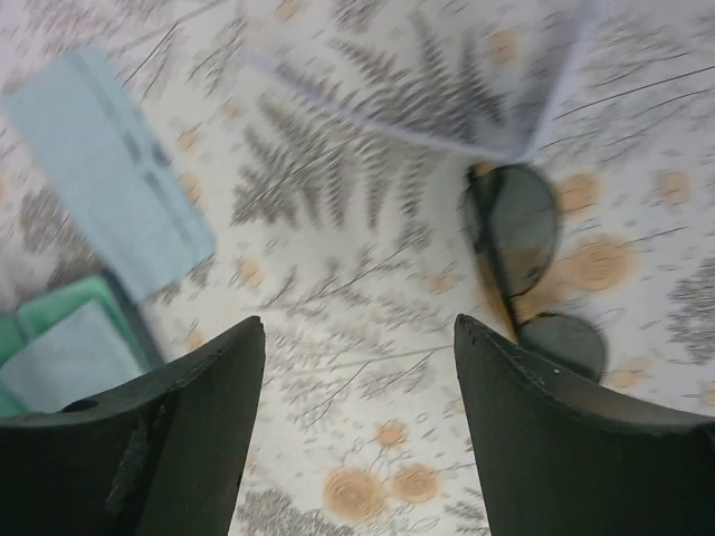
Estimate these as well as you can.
| the light blue cloth at pixel [105, 164] measured length (mm) | 139 |
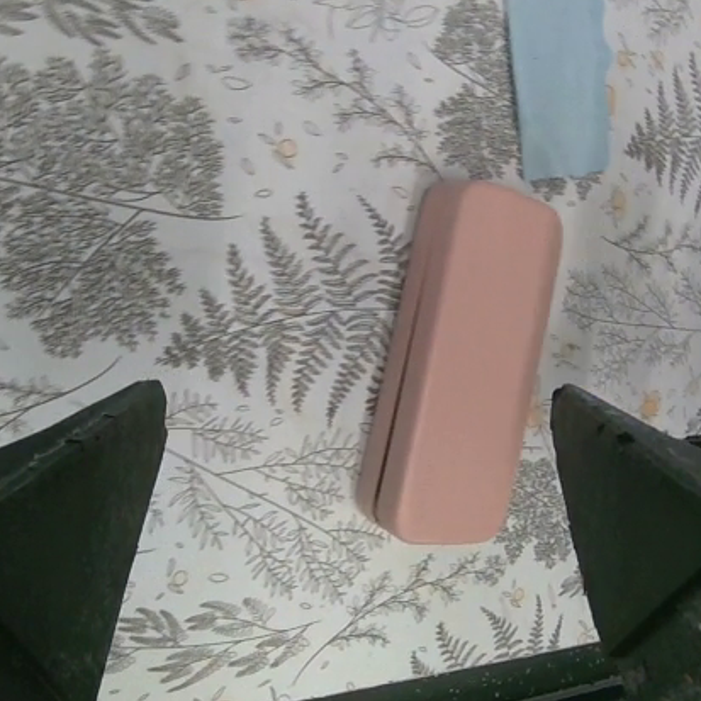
| the pink case measured length (mm) | 159 |
